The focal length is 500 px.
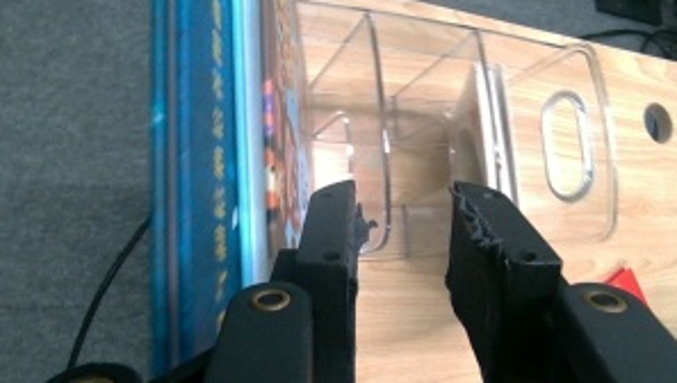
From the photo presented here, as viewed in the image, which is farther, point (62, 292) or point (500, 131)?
point (62, 292)

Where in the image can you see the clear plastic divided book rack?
(466, 115)

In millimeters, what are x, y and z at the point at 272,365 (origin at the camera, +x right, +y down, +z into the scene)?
(-8, 21, 58)

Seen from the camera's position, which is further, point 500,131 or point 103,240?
point 103,240

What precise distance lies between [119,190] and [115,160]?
5.8 centimetres

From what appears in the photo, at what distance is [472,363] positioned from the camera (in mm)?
425

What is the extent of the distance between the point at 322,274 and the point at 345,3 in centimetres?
40.8

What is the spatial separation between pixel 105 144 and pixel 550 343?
1.009 m

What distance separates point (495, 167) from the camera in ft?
1.028

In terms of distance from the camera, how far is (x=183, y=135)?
10.0 centimetres

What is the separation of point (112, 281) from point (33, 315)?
136mm

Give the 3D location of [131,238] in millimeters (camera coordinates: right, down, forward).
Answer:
(-390, 89, 941)

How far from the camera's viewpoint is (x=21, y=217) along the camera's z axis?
0.884 m

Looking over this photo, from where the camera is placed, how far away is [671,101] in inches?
23.42

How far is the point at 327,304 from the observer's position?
0.259 feet

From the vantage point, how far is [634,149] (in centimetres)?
55.4

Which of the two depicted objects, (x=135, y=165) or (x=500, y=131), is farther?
(x=135, y=165)

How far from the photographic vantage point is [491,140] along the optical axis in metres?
0.317
